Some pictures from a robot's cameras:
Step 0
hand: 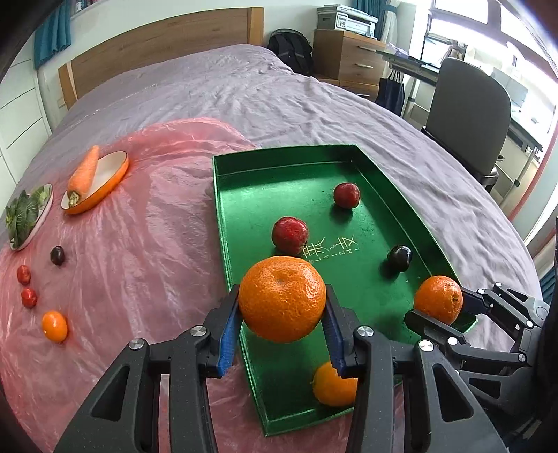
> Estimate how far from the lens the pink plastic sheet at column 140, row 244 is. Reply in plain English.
Looks like 196 millimetres.
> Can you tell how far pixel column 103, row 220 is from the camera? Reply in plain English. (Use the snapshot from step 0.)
225 millimetres.
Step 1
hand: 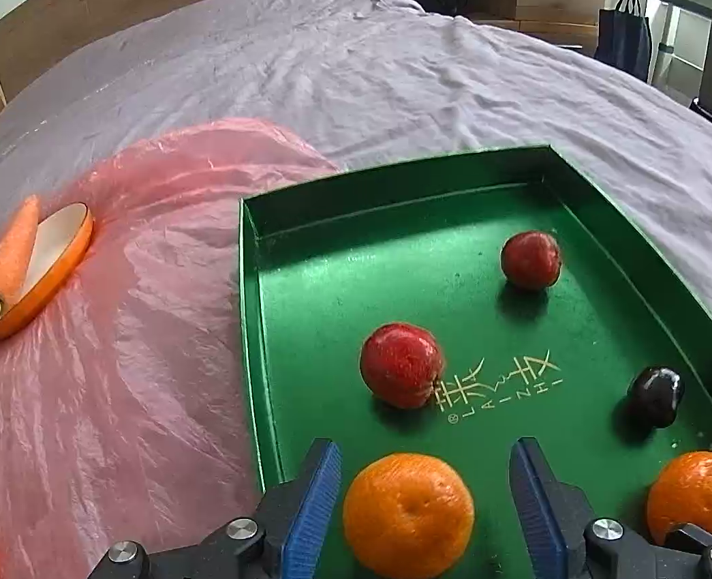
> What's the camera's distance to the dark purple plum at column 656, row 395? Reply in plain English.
I'd say 141 millimetres.
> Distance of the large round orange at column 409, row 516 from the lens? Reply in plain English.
116 millimetres from the camera.
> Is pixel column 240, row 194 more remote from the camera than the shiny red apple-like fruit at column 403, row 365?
Yes
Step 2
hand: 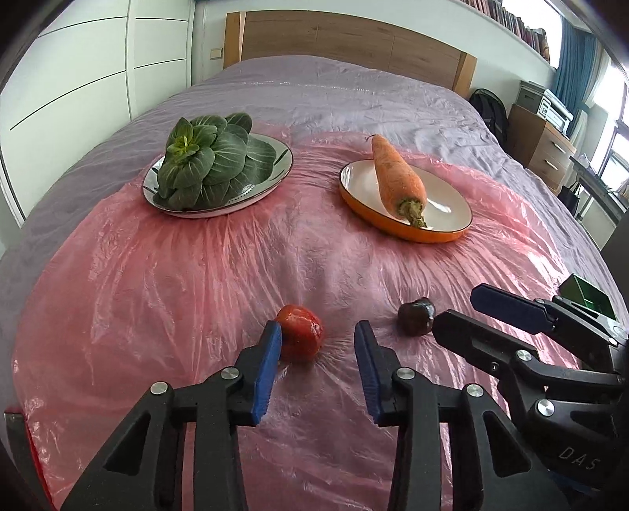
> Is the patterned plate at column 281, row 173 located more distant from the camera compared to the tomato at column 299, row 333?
Yes
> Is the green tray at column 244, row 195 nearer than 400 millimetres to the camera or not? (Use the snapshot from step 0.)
Yes
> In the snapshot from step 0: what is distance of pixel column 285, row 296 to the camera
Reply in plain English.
Depth: 92 millimetres.
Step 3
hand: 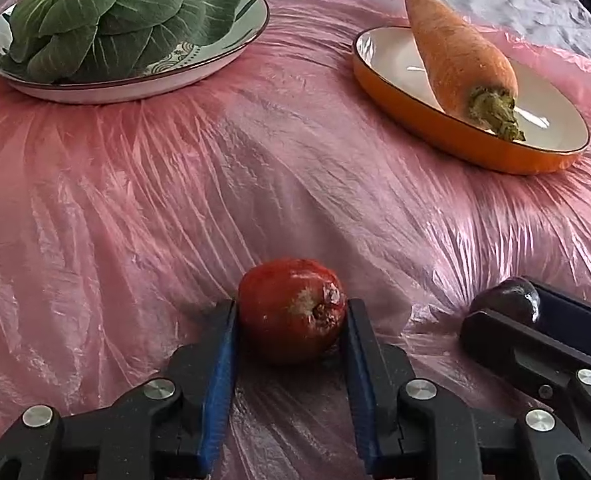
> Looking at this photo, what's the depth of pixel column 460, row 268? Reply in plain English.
Close to 141 millimetres.
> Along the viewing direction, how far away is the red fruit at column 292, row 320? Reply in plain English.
I'd say 103 millimetres.
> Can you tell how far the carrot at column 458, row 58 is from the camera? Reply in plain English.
About 195 millimetres from the camera.
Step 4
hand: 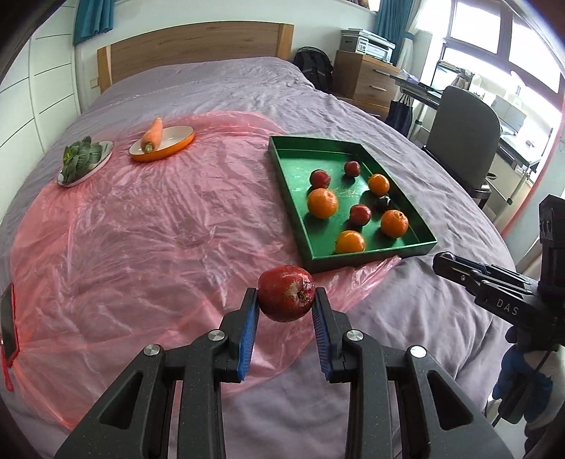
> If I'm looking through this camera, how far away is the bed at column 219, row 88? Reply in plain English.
805 millimetres from the camera.
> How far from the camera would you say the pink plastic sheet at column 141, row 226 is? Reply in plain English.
Around 264 millimetres.
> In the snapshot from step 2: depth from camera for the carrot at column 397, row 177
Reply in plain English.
It's about 226 millimetres away.
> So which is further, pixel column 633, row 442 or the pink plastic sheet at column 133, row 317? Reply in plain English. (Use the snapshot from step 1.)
It would be the pink plastic sheet at column 133, row 317.
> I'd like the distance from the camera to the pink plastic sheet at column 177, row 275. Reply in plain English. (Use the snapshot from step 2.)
The pink plastic sheet at column 177, row 275 sits about 159 millimetres away.
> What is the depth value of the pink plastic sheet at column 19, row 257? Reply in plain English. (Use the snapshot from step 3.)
Around 104 millimetres.
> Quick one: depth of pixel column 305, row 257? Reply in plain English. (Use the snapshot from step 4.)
About 247 millimetres.
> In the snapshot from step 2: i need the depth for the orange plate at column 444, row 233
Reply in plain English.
I'd estimate 211 millimetres.
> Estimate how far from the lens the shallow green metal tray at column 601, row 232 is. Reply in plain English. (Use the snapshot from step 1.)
Depth: 231 millimetres.
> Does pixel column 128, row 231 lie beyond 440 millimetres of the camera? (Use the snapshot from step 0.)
No
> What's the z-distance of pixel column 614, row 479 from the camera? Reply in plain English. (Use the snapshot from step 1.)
That's 138 millimetres.
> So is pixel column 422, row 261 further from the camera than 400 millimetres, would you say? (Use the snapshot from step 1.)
No
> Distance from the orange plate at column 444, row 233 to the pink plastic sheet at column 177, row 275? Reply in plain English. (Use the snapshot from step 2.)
I get 238 millimetres.
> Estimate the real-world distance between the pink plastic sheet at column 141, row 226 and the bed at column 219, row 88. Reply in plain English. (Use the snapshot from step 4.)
Roughly 875 millimetres in a straight line.
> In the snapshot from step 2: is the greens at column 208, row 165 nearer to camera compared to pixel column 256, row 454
No
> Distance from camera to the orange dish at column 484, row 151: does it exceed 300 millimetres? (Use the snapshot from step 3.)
No
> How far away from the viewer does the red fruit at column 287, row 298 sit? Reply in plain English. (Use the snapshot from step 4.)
Roughly 102 millimetres.
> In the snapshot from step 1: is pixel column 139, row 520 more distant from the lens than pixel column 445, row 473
Yes
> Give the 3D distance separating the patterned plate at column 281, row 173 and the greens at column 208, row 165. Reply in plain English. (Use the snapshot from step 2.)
Around 89 millimetres.
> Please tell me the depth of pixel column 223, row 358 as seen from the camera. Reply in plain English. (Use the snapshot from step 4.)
Pixel column 223, row 358 sits about 70 millimetres away.
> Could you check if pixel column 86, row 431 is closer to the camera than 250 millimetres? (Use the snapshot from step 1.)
Yes
